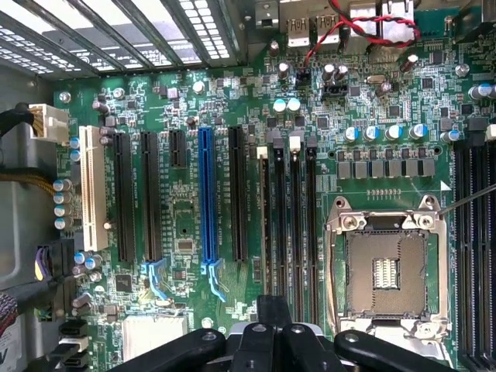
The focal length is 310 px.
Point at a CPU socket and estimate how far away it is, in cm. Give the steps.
Location: (384, 271)
Endpoints: (386, 230), (386, 317)
Size in pixels = 317 − 230 = 87 px
Physical size ≈ 5.8 cm
Depth = focal length × physical size / size in pixels = 310 × 5.8 / 87 = 20.7 cm
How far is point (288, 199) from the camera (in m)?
0.206
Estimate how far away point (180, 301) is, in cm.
21.8
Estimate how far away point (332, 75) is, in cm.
20.0
